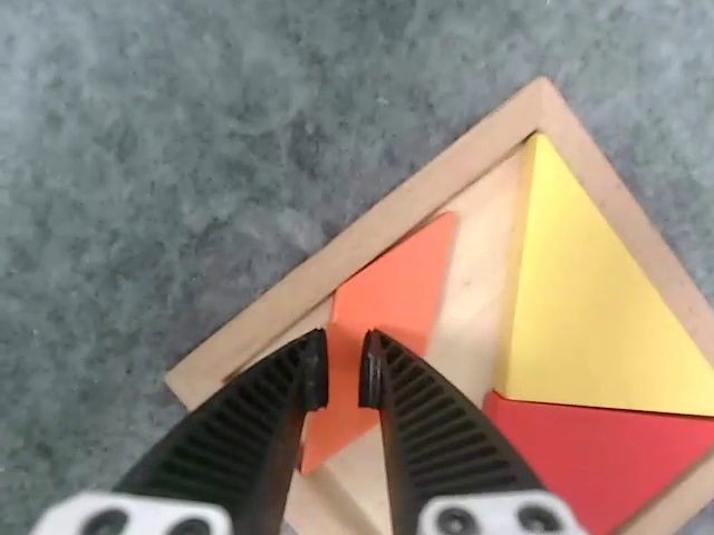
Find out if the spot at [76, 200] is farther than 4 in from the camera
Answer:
Yes
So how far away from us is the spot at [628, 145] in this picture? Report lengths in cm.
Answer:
14.0 cm
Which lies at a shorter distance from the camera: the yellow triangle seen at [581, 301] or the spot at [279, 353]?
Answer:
The spot at [279, 353]
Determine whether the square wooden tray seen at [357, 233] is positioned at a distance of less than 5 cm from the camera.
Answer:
No
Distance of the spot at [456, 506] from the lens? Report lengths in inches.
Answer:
3.0 in
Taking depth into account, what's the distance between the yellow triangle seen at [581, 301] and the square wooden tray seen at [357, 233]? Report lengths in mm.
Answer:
64 mm
